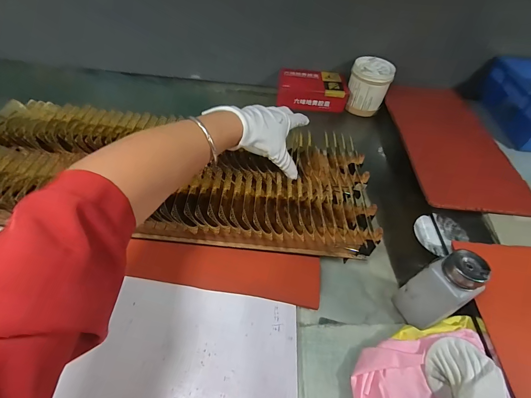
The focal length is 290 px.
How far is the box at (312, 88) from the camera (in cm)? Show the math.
Opposite edges: (277, 87), (349, 94)
Actual span ≈ 17.5 cm
Apparent span = √((349 − 277)² + (94 − 87)²) = 72 px
Depth = focal length × actual span ÷ apparent span = 290 × 17.5 ÷ 72 = 70.5 cm
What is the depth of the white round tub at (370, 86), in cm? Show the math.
Opposite edges: (378, 57), (358, 116)
Actual span ≈ 14.9 cm
Apparent span = √((378 − 358)² + (116 − 57)²) = 62 px
Depth = focal length × actual span ÷ apparent span = 290 × 14.9 ÷ 62 = 69.7 cm
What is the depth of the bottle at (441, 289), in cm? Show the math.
Opposite edges: (403, 318), (484, 259)
Actual span ≈ 12.1 cm
Apparent span = √((484 − 403)² + (318 − 259)²) = 100 px
Depth = focal length × actual span ÷ apparent span = 290 × 12.1 ÷ 100 = 35.1 cm
